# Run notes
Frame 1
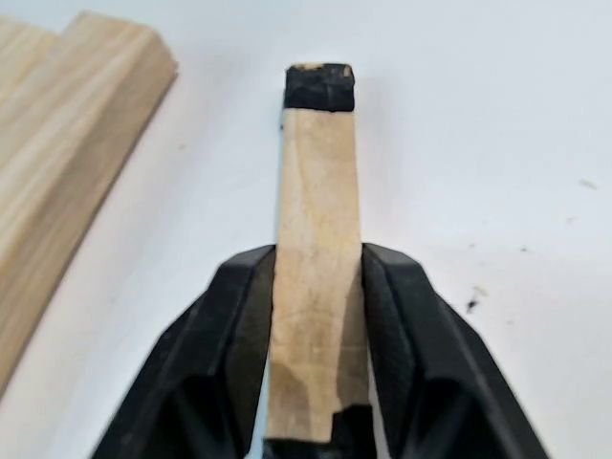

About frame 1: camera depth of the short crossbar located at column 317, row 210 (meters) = 0.097
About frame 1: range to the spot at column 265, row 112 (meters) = 0.122
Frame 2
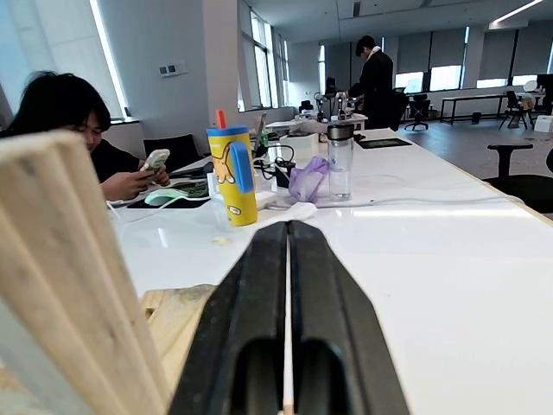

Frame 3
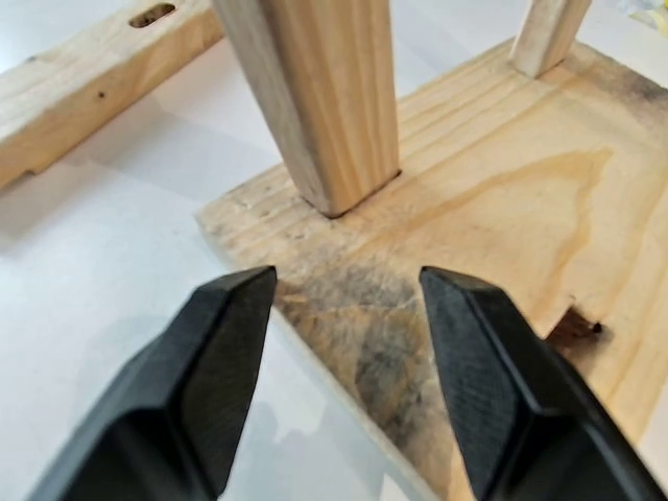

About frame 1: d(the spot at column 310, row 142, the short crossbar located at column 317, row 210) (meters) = 0.028
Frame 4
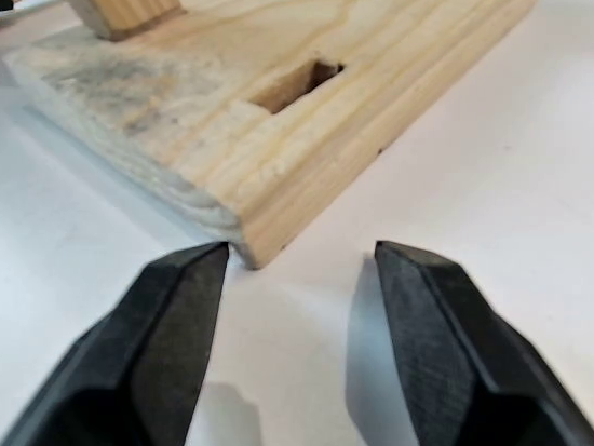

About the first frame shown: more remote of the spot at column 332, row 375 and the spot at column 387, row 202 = spot at column 387, row 202
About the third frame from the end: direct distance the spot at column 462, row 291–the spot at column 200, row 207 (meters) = 0.620
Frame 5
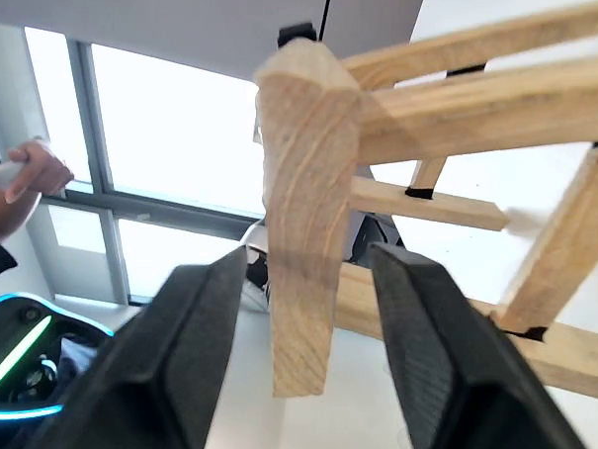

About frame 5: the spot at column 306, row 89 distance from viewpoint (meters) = 0.075
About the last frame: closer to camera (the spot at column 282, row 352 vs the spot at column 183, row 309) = spot at column 183, row 309
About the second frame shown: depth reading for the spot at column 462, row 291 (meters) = 0.329
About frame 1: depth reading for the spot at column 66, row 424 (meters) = 0.083
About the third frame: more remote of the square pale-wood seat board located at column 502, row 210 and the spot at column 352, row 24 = square pale-wood seat board located at column 502, row 210
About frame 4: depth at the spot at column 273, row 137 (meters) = 0.100
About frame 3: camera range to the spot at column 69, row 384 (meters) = 0.119
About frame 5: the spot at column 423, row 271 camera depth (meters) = 0.075
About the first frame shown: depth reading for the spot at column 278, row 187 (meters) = 0.109
